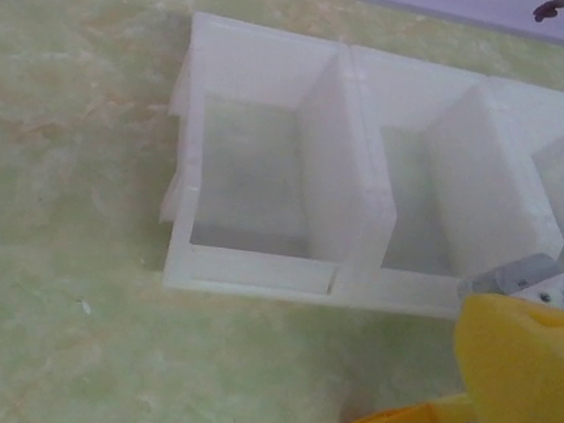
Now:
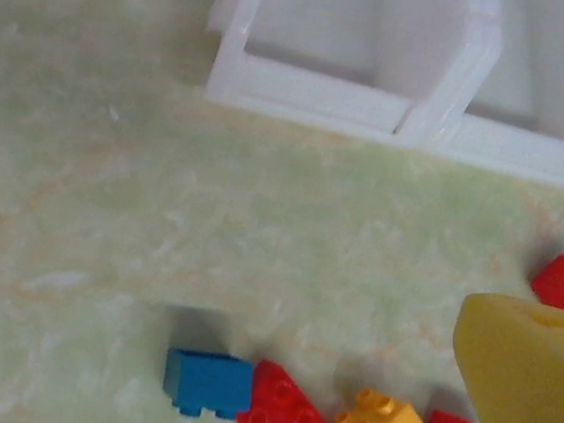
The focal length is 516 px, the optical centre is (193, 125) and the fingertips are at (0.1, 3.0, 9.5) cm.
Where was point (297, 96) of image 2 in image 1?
[240, 274]
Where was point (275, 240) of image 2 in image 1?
[241, 407]
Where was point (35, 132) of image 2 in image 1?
[18, 335]
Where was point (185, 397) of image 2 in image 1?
out of view
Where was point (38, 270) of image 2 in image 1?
out of view
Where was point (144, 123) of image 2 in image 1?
[113, 312]
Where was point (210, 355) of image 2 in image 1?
out of view
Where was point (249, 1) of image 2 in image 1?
[188, 205]
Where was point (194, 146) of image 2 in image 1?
[159, 327]
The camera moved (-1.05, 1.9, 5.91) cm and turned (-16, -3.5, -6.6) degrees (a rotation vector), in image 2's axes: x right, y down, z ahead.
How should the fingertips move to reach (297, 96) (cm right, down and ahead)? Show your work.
In image 1: (240, 274)
Lens distortion: small
Without the rotation = (240, 274) rotated by (16, 3.5, 6.6) degrees = (261, 133)
Disparity in y = 133 - 96 = 37 px
Pixels from centre = 133 - 125 = 8 px
Depth = (focal length * move down - pixels from centre * move ahead) / disparity = (516 * 1.9 - 8 * 5.91) / 37 = (980.4 - 47.28) / 37 = 933.12 / 37 = 25.2 cm
Right of the camera = (x - centre x) * depth / focal length = (297 - 193) * 25.2 / 516 = 5.1 cm
Down from the camera = (y - centre y) * depth / focal length = (96 - 125) * 25.2 / 516 = -1.4 cm
From the fingertips = (right, down, depth) - fingertips = (5.1, -1.4, 25.2) - (0.1, 3.0, 9.5) = (5.0, -4.4, 15.7) cm
Would the fingertips close on that exact spot? no
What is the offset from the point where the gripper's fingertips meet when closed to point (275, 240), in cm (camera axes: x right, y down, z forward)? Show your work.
In image 1: (241, 407)
Lens distortion: small
Without the rotation = (241, 407) rotated by (16, 3.5, 6.6) degrees = (245, 247)
Disparity in x = 245 - 275 = -30 px
Pixels from centre = 245 - 193 = 52 px
Depth = (focal length * move right - pixels from centre * move ahead) / disparity = (516 * (-1.05) - 52 * 5.91) / (-30) = (-541.8 - 307.32) / (-30) = -849.12 / (-30) = 28.3 cm
Right of the camera = (x - centre x) * depth / focal length = (275 - 193) * 28.3 / 516 = 4.5 cm
Down from the camera = (y - centre y) * depth / focal length = (240 - 125) * 28.3 / 516 = 6.3 cm
From the fingertips = (right, down, depth) - fingertips = (4.5, 6.3, 28.3) - (0.1, 3.0, 9.5) = (4.4, 3.3, 18.8) cm
Would the fingertips close on that exact spot? no
